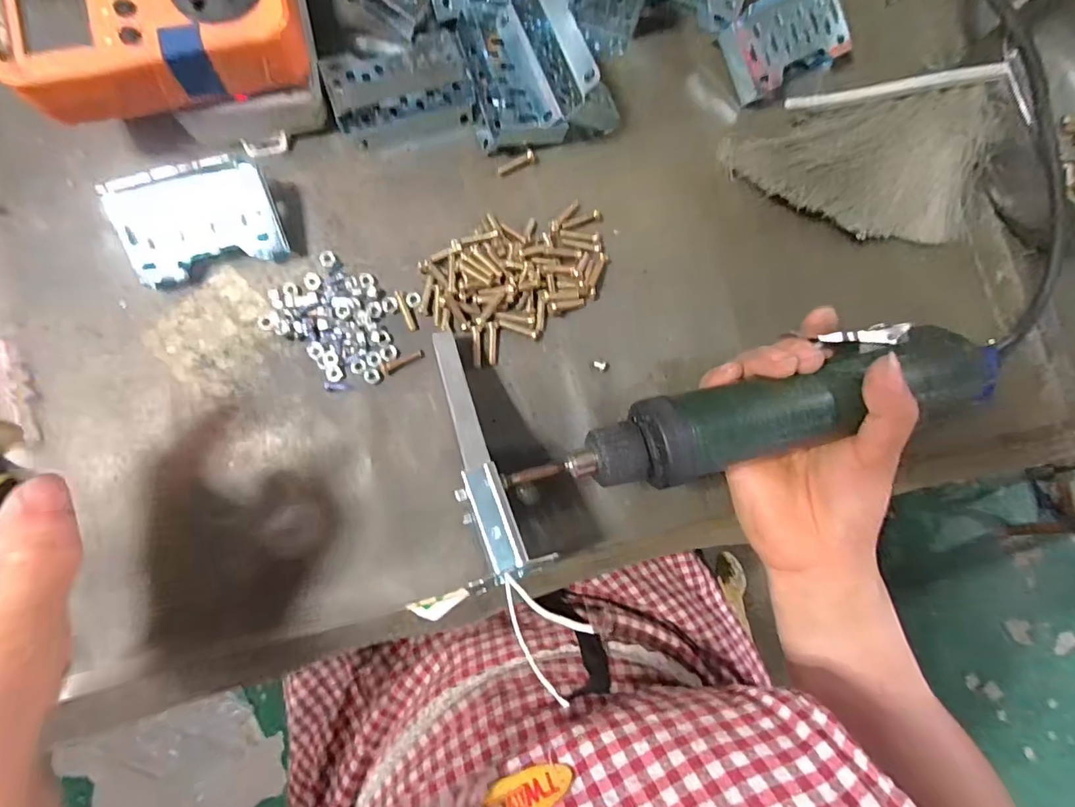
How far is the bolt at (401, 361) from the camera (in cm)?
28.5
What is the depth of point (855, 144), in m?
0.277
